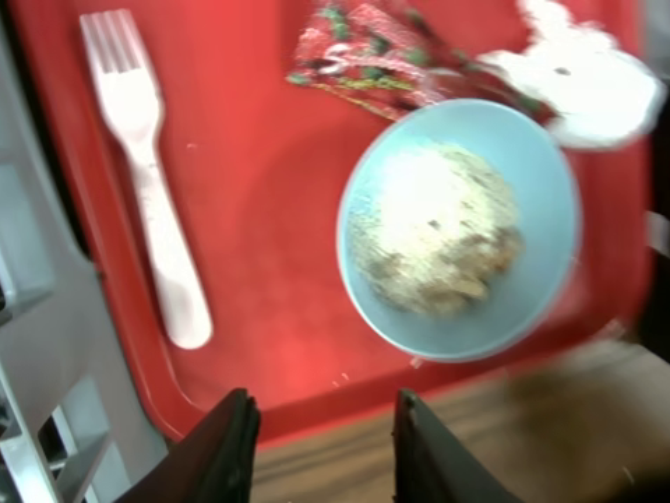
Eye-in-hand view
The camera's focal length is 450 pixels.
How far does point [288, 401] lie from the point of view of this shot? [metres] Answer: About 0.252 m
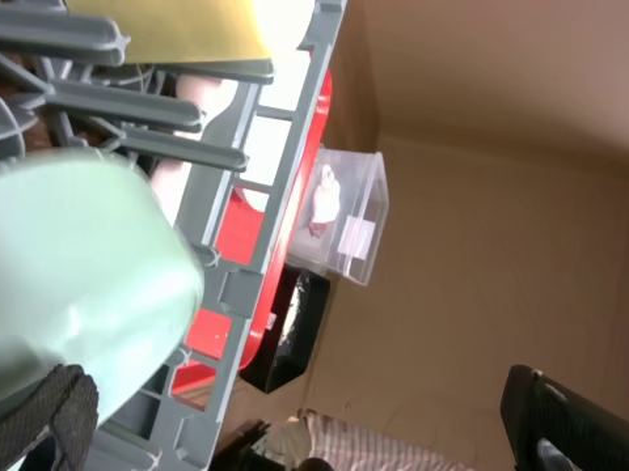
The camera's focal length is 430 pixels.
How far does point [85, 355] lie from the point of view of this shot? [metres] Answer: About 0.115 m
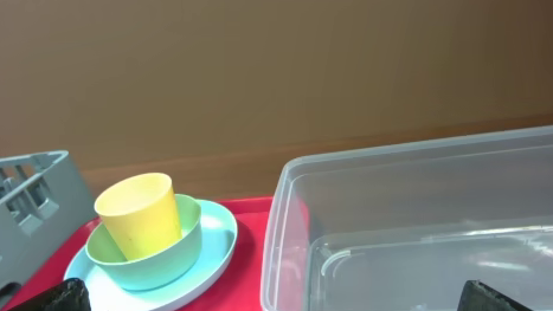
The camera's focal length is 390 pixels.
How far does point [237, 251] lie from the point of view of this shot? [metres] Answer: About 0.405 m
